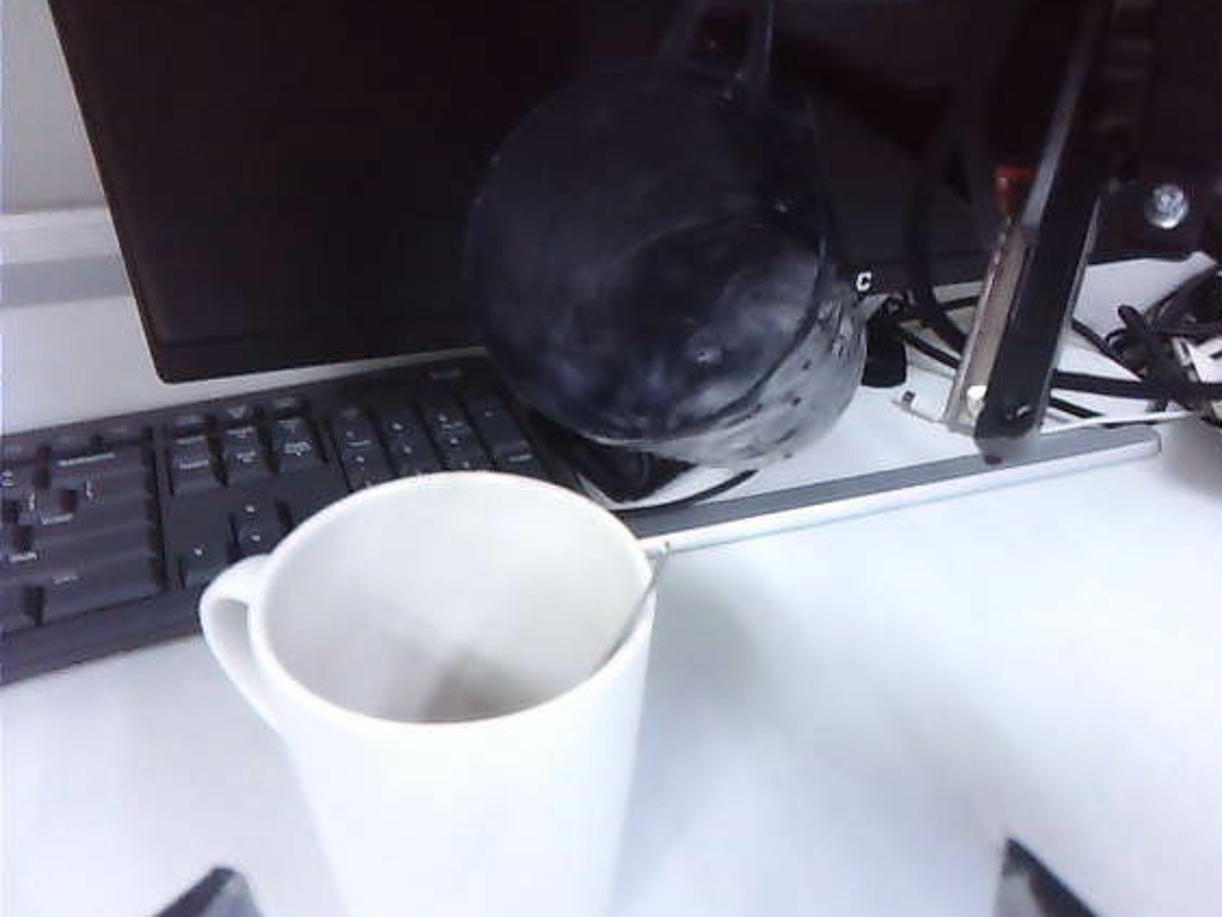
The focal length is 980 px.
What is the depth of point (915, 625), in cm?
39.4
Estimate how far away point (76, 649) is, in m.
0.33
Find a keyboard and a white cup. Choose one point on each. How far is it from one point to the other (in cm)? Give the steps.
Keyboard: at (126, 510), depth ≈ 37.3 cm
White cup: at (425, 636), depth ≈ 26.1 cm
Difference across the image ≈ 14.8 cm
Depth difference = 37.3 − 26.1 = 11.2 cm
Straight-line distance = √(difference across the image² + depth difference²) = √(14.8² + 11.2²) = 18.6 cm
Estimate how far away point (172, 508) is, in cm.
37.7
